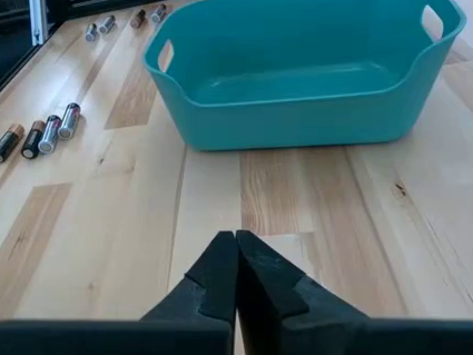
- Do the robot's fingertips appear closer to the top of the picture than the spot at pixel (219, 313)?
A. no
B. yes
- B
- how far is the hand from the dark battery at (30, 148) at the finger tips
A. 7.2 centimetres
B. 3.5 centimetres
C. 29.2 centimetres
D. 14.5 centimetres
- C
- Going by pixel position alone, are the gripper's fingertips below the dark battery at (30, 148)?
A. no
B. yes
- B
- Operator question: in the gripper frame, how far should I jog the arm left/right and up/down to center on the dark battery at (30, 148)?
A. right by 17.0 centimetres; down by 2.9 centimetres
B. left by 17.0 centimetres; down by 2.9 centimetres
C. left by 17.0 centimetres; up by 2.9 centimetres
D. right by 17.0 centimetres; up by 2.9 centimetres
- B
